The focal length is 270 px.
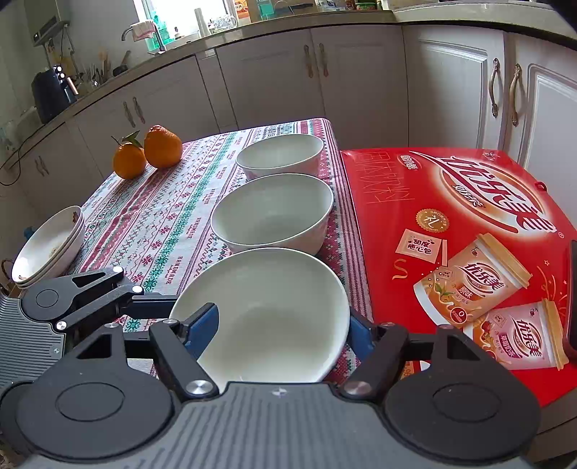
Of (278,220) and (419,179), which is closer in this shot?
(278,220)

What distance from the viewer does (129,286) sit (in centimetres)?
16.8

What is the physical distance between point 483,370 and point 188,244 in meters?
0.307

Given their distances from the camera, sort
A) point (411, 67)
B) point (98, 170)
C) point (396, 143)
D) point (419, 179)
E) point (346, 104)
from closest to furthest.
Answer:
point (419, 179) < point (411, 67) < point (346, 104) < point (396, 143) < point (98, 170)

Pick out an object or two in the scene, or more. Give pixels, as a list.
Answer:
- dark phone (572,299)

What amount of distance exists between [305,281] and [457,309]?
14.8 cm

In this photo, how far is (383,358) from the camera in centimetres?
6.8

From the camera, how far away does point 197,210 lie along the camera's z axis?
360mm

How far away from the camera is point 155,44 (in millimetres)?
1132

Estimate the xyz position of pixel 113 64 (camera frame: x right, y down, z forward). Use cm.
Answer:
(-107.5, -118.1, 117.3)

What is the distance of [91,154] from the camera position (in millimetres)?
1142

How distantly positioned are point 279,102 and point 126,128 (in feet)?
2.467

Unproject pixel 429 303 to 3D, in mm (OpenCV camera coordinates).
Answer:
(130, 48, 205)

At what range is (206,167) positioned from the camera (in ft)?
1.530

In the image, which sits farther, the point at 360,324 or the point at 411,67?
the point at 411,67

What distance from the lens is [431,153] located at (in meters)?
0.372

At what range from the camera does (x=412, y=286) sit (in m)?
0.221

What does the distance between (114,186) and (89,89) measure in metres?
1.229
